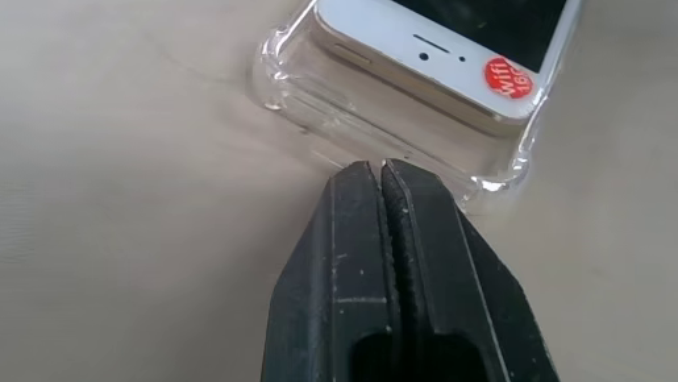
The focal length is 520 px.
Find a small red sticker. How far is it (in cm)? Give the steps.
Pixel: (508, 82)
Edges: (485, 66), (528, 94)
Size in pixels = sqrt((528 - 485)^2 + (94 - 66)^2) = 51 px
Real size: about 1.1 cm
Depth = focal length * real size / size in pixels = 520 * 1.1 / 51 = 11.2 cm
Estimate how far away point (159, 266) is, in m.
0.086
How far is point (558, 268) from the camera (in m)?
0.100
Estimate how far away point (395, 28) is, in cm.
11.3
